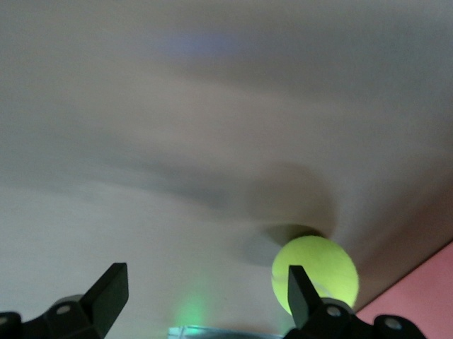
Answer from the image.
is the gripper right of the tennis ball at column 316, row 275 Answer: no
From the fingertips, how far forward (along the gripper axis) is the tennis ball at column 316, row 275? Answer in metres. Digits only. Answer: 0.02
